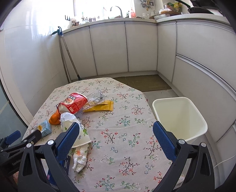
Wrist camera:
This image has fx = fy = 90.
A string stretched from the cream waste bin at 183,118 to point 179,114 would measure 3.3 cm.
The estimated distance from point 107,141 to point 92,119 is 11.3 cm.
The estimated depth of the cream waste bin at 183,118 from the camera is 39.0 cm.
